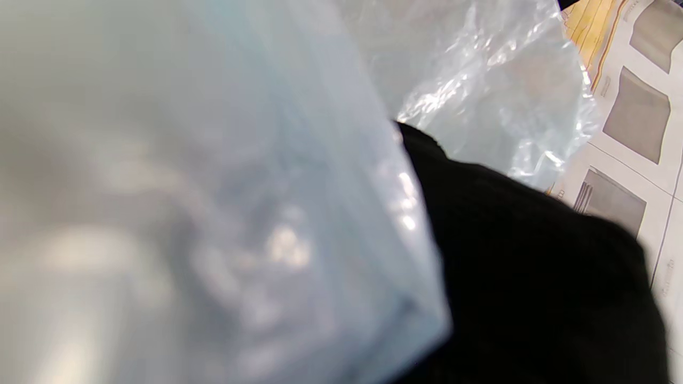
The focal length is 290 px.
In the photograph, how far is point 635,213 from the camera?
0.456 meters

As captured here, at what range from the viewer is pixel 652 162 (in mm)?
481

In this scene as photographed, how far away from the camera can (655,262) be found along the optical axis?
0.433 meters

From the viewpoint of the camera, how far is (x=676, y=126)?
1.637 ft

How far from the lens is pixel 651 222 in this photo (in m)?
0.452

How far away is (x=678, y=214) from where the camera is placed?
457mm

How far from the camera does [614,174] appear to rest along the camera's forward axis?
0.475m

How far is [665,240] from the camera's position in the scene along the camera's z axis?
0.444m

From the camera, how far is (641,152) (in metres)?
0.487
